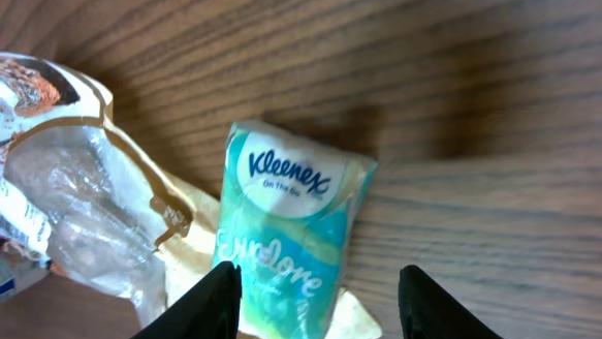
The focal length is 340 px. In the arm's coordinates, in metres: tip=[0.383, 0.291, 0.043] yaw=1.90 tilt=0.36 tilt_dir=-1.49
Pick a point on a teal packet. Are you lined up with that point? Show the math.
Teal packet: pixel (294, 181)
Spot straight below the gripper: (345, 247)
Offset right in the picture ≈ -0.018 m
Offset up in the picture ≈ 0.021 m
Picture right, in the arm's axes = (cos(yaw), sin(yaw)) = (cos(1.90), sin(1.90)) = (-0.323, 0.946)
Picture up, in the arm's axes = (-sin(yaw), cos(yaw)) = (-0.946, -0.323)
Move = offset right × picture right + offset up × picture up = -0.018 × (-0.323, 0.946) + 0.021 × (-0.946, -0.323) = (-0.014, -0.024) m
New position = tip + move = (0.383, 0.291) + (-0.014, -0.024) = (0.369, 0.267) m
Length of the move = √((-0.014)² + (-0.024)²) = 0.028 m
Lined up (within 0.02 m)? 0.028 ≥ 0.02, so no
